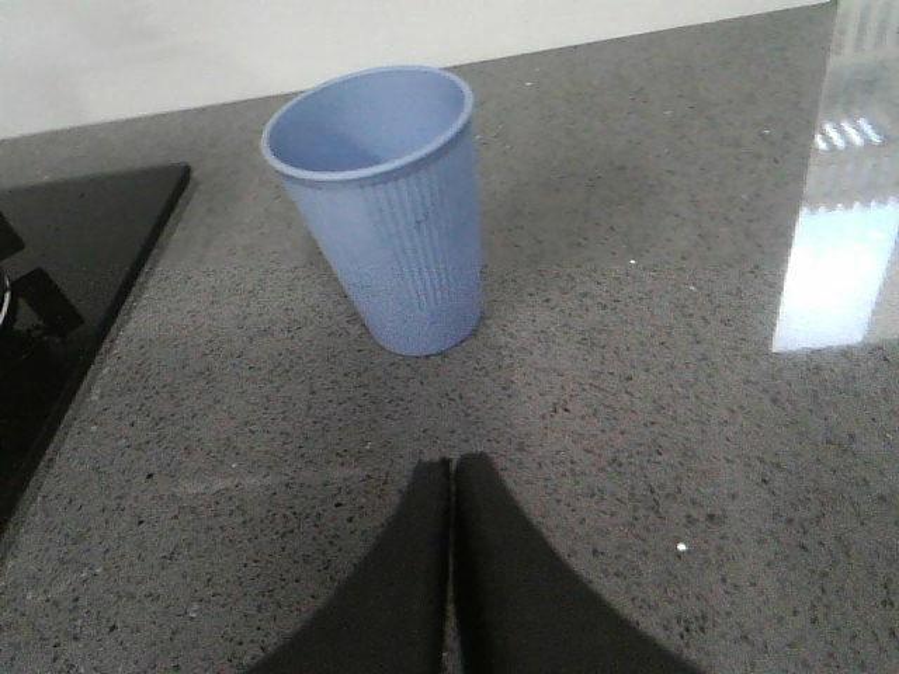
Work out how long the light blue ribbed cup is. I need it in centimetres. Just the number.

11.8

What would you say the width of the light blue ribbed cup is (centimetres)? Just the number.

6.9

What's the distance from my viewpoint to the light blue ribbed cup (centimetres)? Just the number.

30.8

